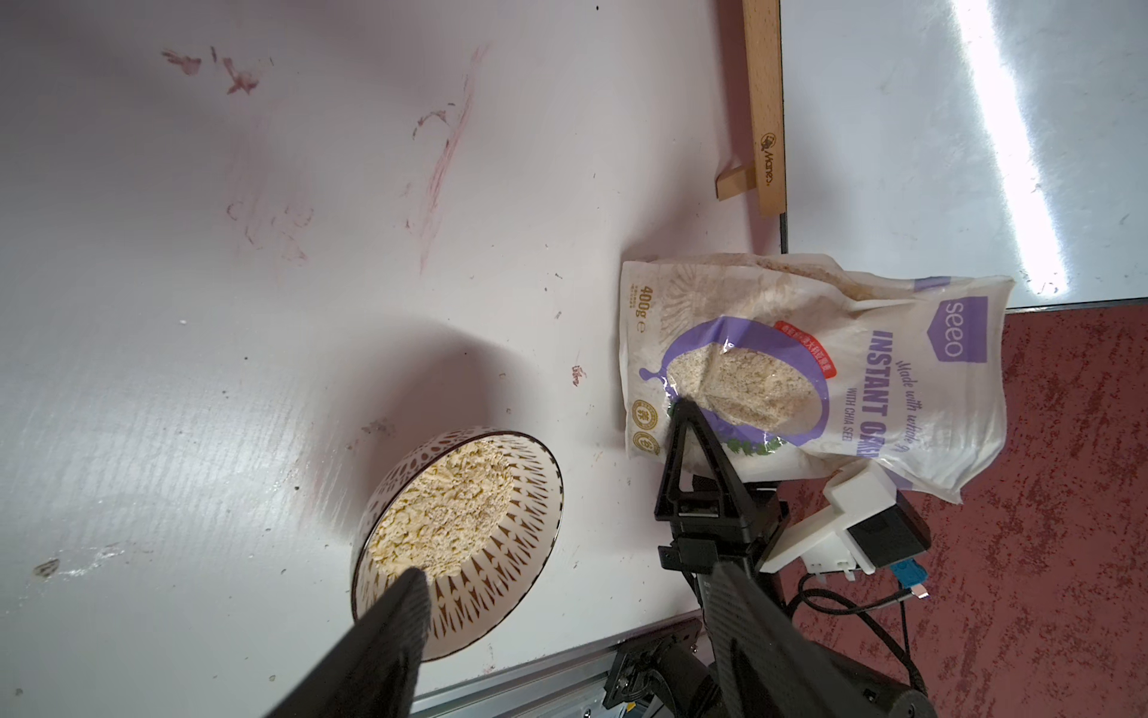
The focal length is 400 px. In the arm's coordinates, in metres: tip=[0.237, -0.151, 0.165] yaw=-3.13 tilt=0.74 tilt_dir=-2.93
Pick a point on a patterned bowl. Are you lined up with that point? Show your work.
Patterned bowl: pixel (476, 596)
Going straight down, the gripper lands at: (366, 382)
Gap right in the picture ~ 0.029 m
Gap up in the picture ~ -0.121 m
Picture right, in the arm's axes = (cos(yaw), sin(yaw)) = (cos(-3.13), sin(-3.13)) = (-1.000, -0.012)
Picture up, in the arm's axes = (-sin(yaw), cos(yaw)) = (0.012, -1.000)
Move = gap right * picture right + gap up * picture up = 0.029 * (-1.000, -0.012) + (-0.121) * (0.012, -1.000) = (-0.030, 0.121) m
Goal = tip + move = (0.237, -0.151) + (-0.030, 0.121) = (0.207, -0.030) m
Distance to move = sqrt((-0.030)**2 + 0.121**2) = 0.125 m
Lined up (within 0.02 m)? 0.125 >= 0.02, so no
